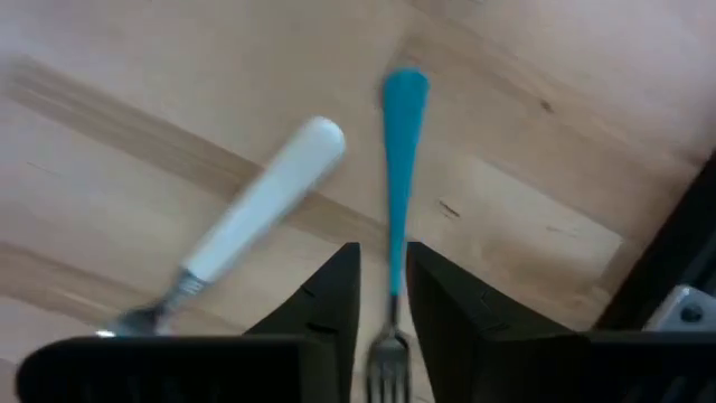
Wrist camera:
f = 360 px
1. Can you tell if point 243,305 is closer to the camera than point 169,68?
Nope
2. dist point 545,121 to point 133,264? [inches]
Approximately 7.3 inches
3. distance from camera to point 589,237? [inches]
Approximately 6.5 inches
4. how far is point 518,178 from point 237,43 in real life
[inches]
Approximately 5.0 inches
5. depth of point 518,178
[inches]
Approximately 6.2 inches
